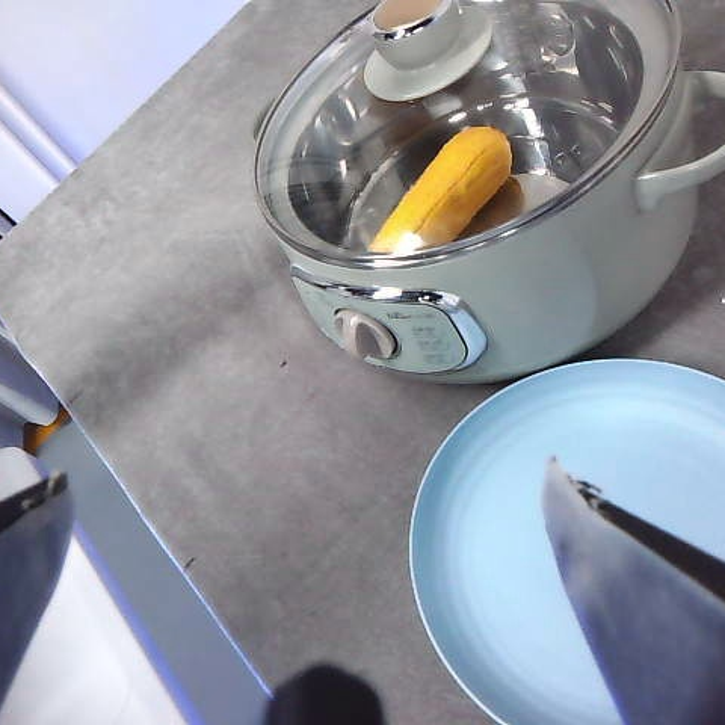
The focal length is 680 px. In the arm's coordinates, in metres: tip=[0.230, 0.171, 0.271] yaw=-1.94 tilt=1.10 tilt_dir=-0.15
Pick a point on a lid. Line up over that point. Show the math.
Lid: pixel (574, 74)
Where the gripper would land: below the image
Error right in the image: about 0.112 m
Error up in the image: about 0.352 m
Image right, in the arm's axes = (cos(yaw), sin(yaw)) = (cos(-1.94), sin(-1.94)) = (-0.361, -0.933)
Image up, in the arm's axes = (-sin(yaw), cos(yaw)) = (0.933, -0.361)
Move = error right * image right + error up * image up = 0.112 * (-0.361, -0.933) + 0.352 * (0.933, -0.361) = (0.288, -0.232) m
Target = tip + move = (0.230, 0.171) + (0.288, -0.232) = (0.518, -0.061) m
Distance to move = sqrt(0.288^2 + (-0.232)^2) = 0.370 m
Lined up before the move (within 0.02 m)? 0.370 >= 0.02, so no
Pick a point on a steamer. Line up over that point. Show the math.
Steamer: pixel (529, 302)
Where the gripper would land: below the image
Error right in the image: about 0.051 m
Error up in the image: about 0.178 m
Image right, in the arm's axes = (cos(yaw), sin(yaw)) = (cos(-1.94), sin(-1.94)) = (-0.361, -0.933)
Image up, in the arm's axes = (-sin(yaw), cos(yaw)) = (0.933, -0.361)
Move = error right * image right + error up * image up = 0.051 * (-0.361, -0.933) + 0.178 * (0.933, -0.361) = (0.148, -0.112) m
Target = tip + move = (0.230, 0.171) + (0.148, -0.112) = (0.378, 0.059) m
Distance to move = sqrt(0.148^2 + (-0.112)^2) = 0.186 m
Lined up before the move (within 0.02 m)? 0.186 >= 0.02, so no
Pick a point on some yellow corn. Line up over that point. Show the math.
Yellow corn: pixel (446, 191)
Where the gripper would land: below the image
Error right in the image: about 0.020 m
Error up in the image: about 0.282 m
Image right, in the arm's axes = (cos(yaw), sin(yaw)) = (cos(-1.94), sin(-1.94)) = (-0.361, -0.933)
Image up, in the arm's axes = (-sin(yaw), cos(yaw)) = (0.933, -0.361)
Move = error right * image right + error up * image up = 0.020 * (-0.361, -0.933) + 0.282 * (0.933, -0.361) = (0.256, -0.120) m
Target = tip + move = (0.230, 0.171) + (0.256, -0.120) = (0.486, 0.051) m
Distance to move = sqrt(0.256^2 + (-0.120)^2) = 0.283 m
Lined up before the move (within 0.02 m)? 0.283 >= 0.02, so no
